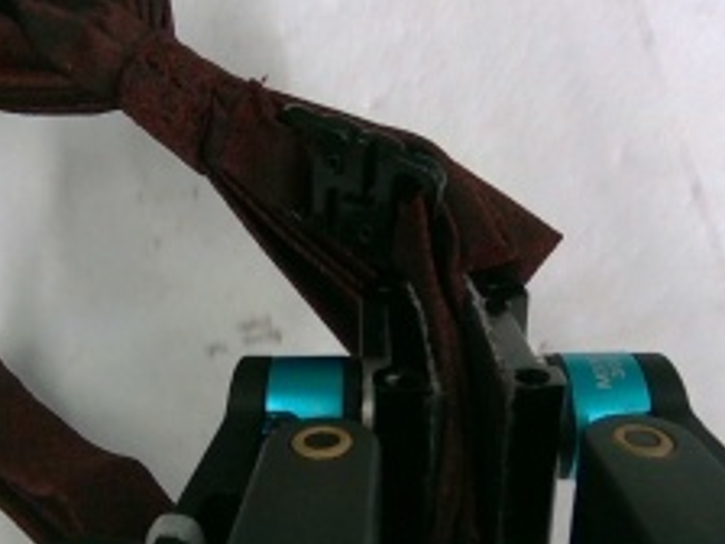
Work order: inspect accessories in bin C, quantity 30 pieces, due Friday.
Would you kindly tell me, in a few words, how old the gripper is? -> I can't tell its age.
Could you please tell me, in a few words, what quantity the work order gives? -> 30 pieces
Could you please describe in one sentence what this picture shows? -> A black gripper with shiny blue bands holds a dark reddish-brown piece of fabric, which has a black clasp on it and looks like a bow tie, above a whitish surface.
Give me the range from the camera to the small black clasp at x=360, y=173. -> Roughly 8.6 centimetres.
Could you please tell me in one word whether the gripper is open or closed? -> Closed
